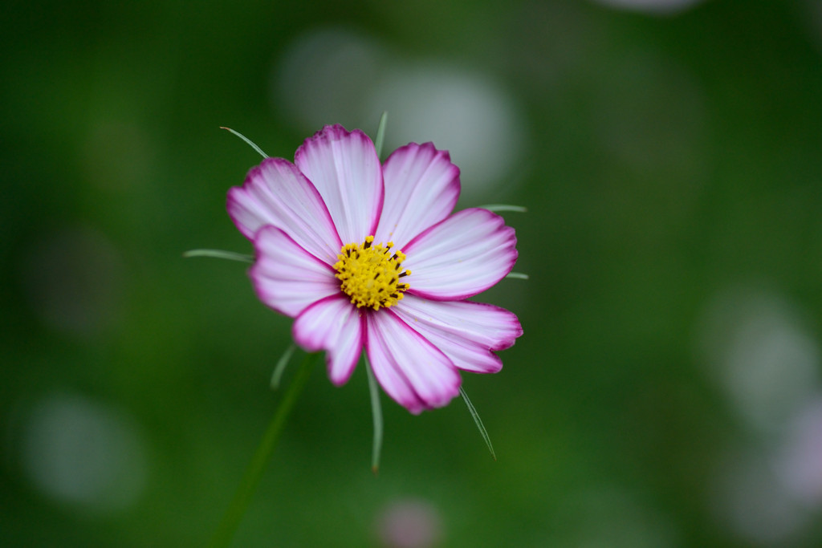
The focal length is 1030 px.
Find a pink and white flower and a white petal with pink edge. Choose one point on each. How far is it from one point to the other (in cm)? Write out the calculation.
Pink and white flower: at (378, 261), depth ≈ 20.3 cm
White petal with pink edge: at (462, 330), depth ≈ 20.4 cm
Offset across the image ≈ 2.1 cm
Depth offset = 20.4 - 20.3 = 0.1 cm
Total distance = sqrt(offset across the image^2 + depth offset^2) = sqrt(2.1^2 + 0.1^2) = 2.1 cm
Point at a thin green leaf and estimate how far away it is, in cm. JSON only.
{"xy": [376, 416], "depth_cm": 17.0}
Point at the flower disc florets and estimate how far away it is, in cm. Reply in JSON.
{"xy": [371, 274], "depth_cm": 20.3}
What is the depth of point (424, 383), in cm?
19.0
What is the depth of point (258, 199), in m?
0.193
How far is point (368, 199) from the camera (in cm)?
20.8
